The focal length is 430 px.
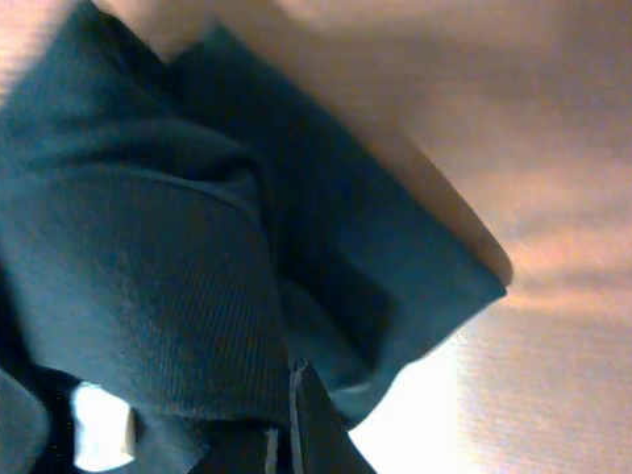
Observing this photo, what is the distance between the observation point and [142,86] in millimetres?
167

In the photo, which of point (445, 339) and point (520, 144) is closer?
point (520, 144)

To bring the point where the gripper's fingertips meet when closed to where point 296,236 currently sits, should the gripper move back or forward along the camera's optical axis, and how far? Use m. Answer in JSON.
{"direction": "forward", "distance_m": 0.100}

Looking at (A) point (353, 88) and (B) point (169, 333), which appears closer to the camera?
(B) point (169, 333)

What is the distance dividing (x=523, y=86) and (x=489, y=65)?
0.01 meters

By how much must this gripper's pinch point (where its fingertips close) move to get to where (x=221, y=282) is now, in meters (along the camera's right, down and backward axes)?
(-0.017, -0.023, -0.015)

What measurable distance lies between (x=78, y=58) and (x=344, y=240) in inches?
5.10

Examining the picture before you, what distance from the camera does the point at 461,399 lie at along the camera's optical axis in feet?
0.63

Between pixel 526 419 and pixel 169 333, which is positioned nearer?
pixel 169 333

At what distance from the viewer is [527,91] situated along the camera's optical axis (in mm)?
164

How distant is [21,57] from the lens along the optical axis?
22.6 cm

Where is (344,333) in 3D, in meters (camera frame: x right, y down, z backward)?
(0.012, 0.044, -0.196)

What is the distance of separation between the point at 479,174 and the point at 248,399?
0.14 m

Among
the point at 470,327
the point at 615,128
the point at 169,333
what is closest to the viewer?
the point at 169,333

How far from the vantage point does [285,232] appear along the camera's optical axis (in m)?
0.19

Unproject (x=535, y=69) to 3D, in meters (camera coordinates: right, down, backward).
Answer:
(0.080, -0.062, -0.162)

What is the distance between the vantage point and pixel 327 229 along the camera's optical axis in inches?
7.58

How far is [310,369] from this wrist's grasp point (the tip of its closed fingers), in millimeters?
14

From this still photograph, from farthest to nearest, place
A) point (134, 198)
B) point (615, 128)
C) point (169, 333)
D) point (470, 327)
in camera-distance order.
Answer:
1. point (470, 327)
2. point (615, 128)
3. point (134, 198)
4. point (169, 333)

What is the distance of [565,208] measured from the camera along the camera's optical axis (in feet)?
0.55

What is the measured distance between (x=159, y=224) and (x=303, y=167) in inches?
3.31

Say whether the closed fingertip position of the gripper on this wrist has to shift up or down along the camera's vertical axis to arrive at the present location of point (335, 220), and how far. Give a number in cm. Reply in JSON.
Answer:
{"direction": "up", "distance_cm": 4.2}

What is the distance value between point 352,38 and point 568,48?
0.08 m

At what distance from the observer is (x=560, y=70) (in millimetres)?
160

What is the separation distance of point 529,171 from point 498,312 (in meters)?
0.06

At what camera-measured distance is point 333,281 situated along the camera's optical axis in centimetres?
19.5

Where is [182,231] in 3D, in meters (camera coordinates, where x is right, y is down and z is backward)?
(-0.039, -0.002, -0.120)
